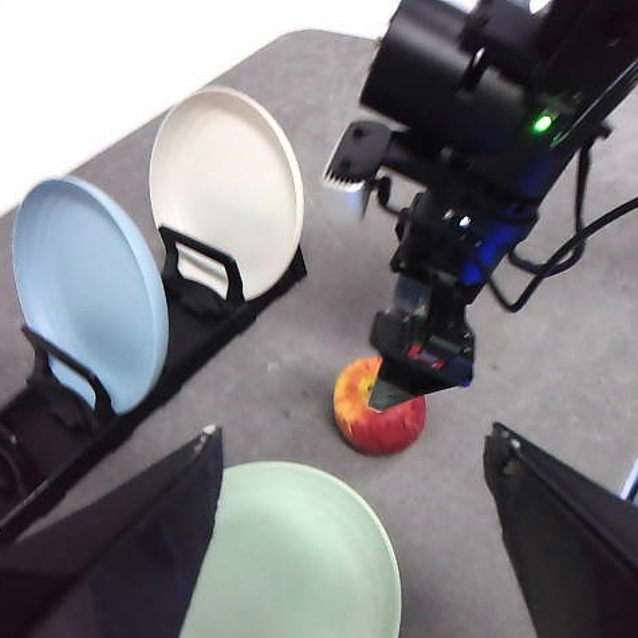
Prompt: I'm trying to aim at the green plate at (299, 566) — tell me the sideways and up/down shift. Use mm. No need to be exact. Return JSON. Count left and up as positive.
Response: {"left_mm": 39, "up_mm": -235}

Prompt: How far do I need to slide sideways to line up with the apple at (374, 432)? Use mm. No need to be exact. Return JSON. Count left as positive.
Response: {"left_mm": -14}

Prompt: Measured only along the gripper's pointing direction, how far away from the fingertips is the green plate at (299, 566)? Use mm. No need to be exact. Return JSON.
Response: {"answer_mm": 222}

